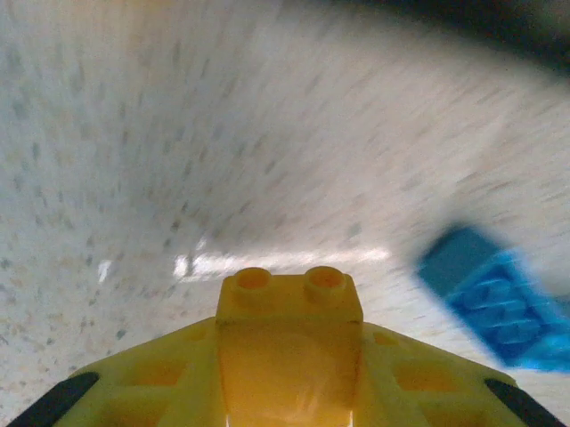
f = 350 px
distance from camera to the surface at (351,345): 7.8 cm.
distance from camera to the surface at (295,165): 11.5 cm.
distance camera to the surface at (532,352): 15.1 cm.
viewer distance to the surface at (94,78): 9.2 cm.
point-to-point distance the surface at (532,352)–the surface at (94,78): 19.6 cm.
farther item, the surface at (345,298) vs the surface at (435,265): The surface at (435,265).
